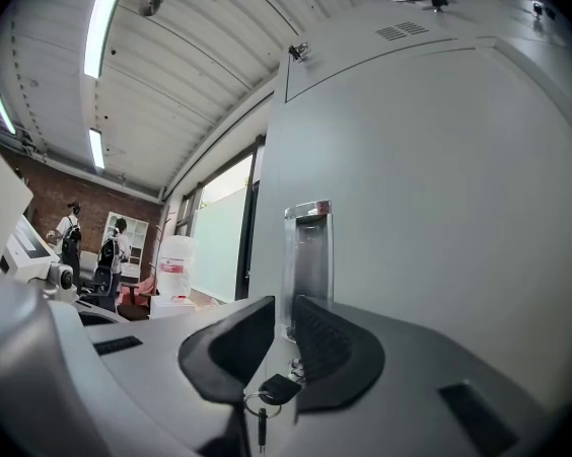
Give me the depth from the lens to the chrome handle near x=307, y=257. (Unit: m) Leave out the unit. 0.116
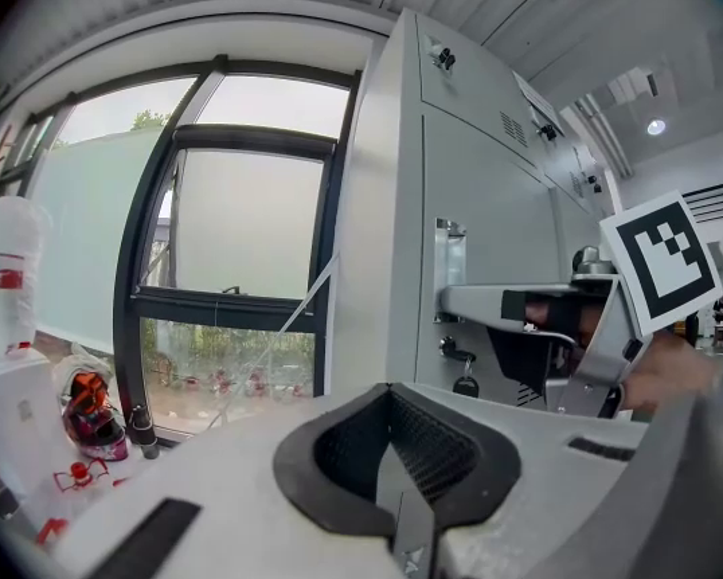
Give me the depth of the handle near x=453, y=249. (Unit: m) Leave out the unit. 0.194
